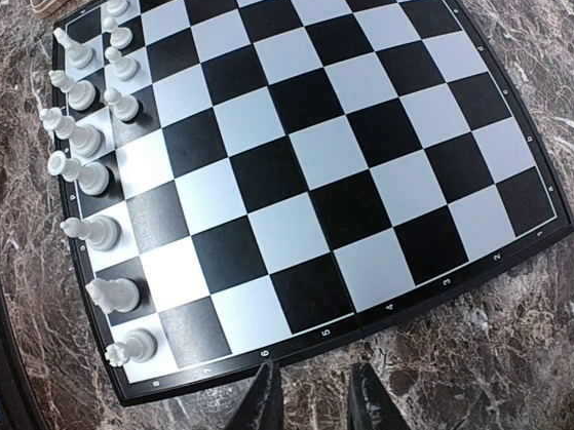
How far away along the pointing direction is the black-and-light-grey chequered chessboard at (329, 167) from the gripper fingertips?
103 mm
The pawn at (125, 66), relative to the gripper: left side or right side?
Left
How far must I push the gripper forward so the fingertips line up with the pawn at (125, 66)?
136 mm
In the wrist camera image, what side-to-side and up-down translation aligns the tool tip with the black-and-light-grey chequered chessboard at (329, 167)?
7 mm to the right, 26 mm up
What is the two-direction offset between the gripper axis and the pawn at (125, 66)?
115 mm to the left, 82 mm up
